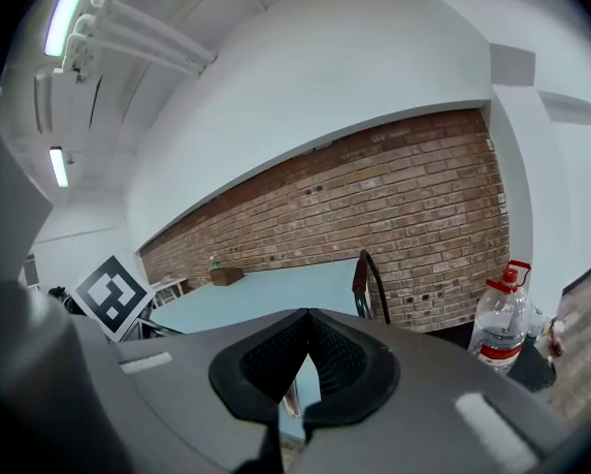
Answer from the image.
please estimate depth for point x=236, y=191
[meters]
~1.137 m

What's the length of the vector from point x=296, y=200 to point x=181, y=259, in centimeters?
~177.5 cm

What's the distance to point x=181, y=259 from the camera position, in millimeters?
~1774 mm

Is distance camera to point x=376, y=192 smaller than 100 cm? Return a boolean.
true

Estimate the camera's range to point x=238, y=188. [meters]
~1.121 m

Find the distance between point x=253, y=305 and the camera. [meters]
~0.628 m

